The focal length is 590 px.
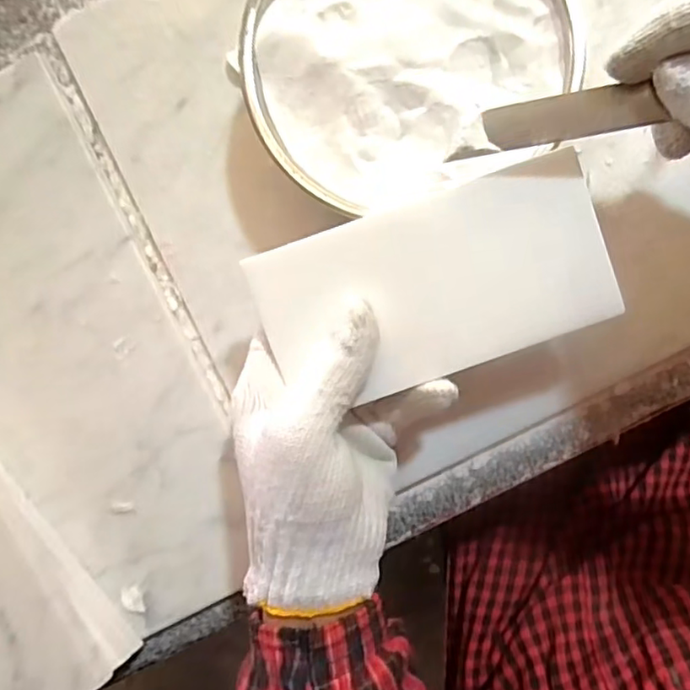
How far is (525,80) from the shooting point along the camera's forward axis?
263 millimetres

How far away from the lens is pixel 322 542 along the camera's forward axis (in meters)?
0.241

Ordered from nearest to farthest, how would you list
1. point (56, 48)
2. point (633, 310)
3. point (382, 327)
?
point (382, 327) < point (633, 310) < point (56, 48)

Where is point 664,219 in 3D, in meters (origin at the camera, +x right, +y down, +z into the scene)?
(0.167, -0.065, 0.283)

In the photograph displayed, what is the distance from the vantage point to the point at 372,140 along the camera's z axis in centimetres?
27.0

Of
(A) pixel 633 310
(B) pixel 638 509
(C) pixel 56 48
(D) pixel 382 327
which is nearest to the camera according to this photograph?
(D) pixel 382 327

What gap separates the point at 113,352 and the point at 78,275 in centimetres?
4.4

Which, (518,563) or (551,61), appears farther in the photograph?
(518,563)

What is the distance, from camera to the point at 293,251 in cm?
26.0

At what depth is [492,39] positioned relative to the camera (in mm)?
265

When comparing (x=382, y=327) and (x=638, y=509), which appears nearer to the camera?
(x=382, y=327)

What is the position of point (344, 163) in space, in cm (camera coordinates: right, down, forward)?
(0.3, -8.1, 27.0)

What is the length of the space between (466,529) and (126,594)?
22.8cm

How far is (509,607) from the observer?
0.401m

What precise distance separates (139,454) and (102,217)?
126 millimetres

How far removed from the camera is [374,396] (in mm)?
256

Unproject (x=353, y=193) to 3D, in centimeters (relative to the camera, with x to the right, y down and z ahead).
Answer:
(0.7, -6.7, 26.7)

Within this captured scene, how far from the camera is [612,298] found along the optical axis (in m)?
0.238

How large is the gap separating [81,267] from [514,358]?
0.761 feet

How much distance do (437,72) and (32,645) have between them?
0.331 metres

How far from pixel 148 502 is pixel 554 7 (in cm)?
31.4

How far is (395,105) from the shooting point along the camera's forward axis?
0.880ft

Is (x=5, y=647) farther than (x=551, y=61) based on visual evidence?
Yes
